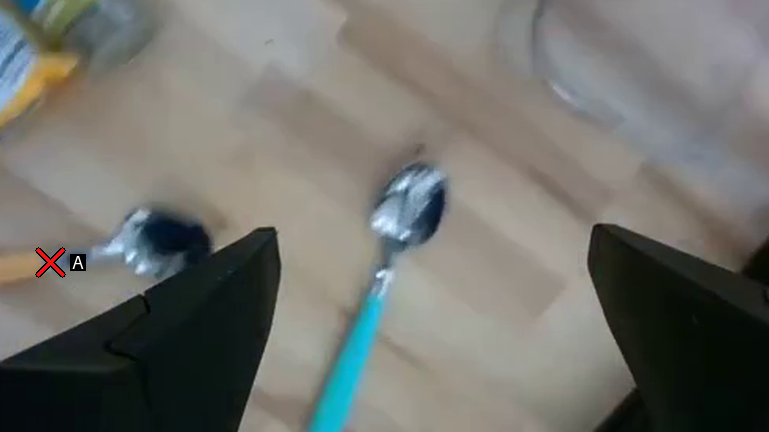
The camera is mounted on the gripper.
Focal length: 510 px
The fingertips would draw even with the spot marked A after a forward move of 0.148 m.
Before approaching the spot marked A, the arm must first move 0.205 m left and 0.091 m down.
